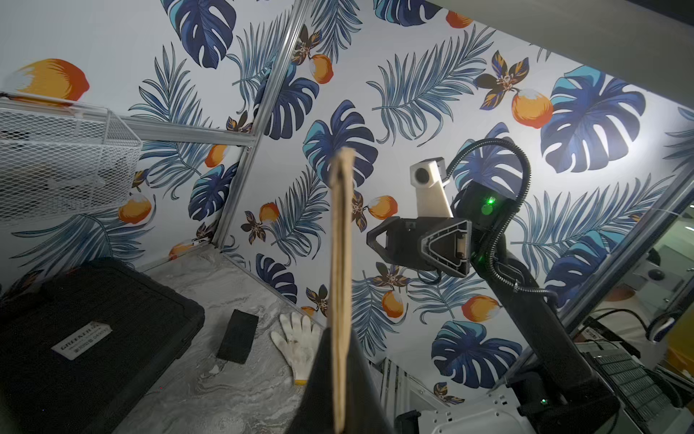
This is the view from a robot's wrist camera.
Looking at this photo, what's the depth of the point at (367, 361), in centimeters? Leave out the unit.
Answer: 80.2
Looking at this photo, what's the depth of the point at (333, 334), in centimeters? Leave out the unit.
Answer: 7.6
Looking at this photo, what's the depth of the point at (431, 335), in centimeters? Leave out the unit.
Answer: 76.2
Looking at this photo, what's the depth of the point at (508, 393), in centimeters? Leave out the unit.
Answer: 46.4
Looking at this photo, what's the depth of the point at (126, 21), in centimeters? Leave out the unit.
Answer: 39.7
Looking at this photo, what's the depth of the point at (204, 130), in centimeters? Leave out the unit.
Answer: 63.5
